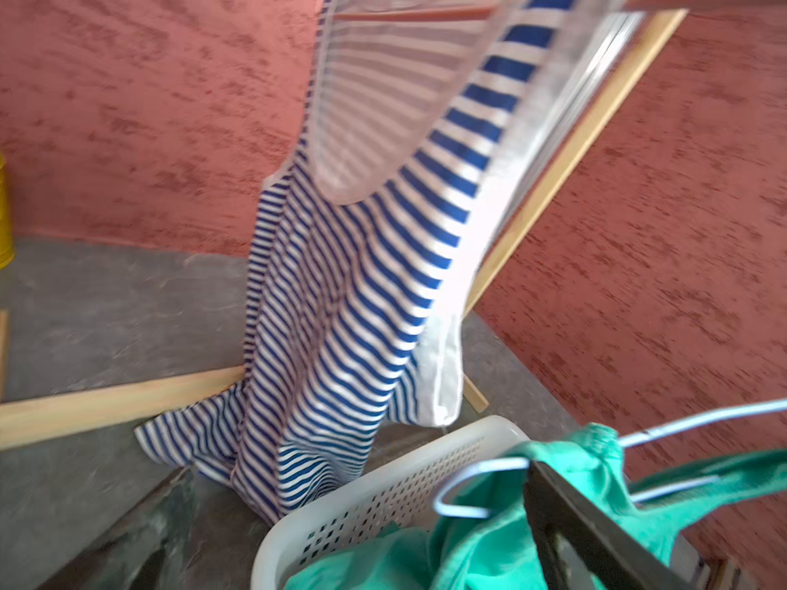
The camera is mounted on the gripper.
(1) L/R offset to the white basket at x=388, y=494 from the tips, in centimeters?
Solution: My estimate is 2.5 cm right.
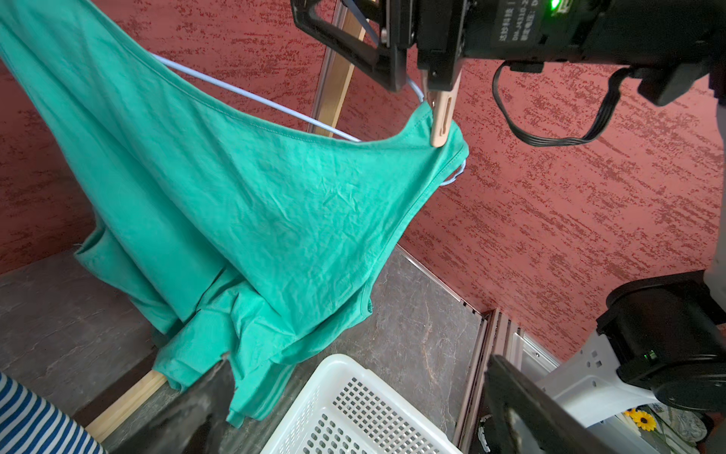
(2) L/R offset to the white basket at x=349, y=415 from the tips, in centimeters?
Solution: My estimate is 1.8 cm left.
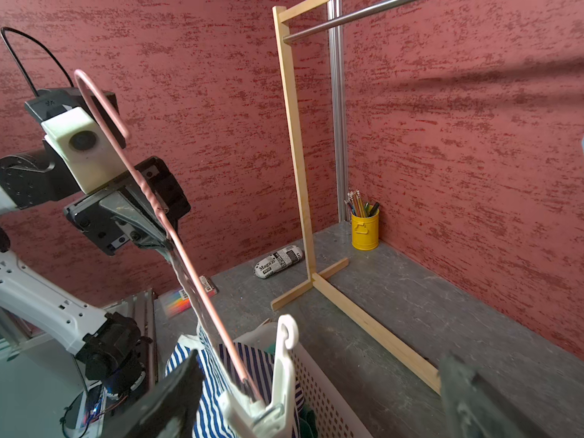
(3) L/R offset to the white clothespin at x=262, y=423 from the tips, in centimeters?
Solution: My estimate is 2.5 cm left.
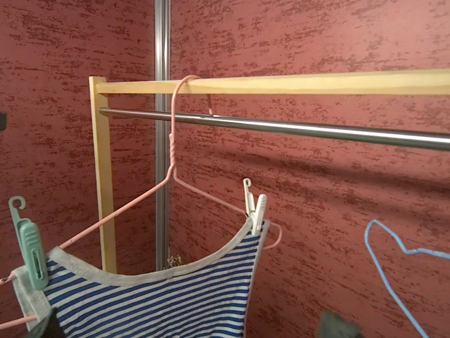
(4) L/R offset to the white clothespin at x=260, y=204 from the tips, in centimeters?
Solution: My estimate is 9.7 cm right.
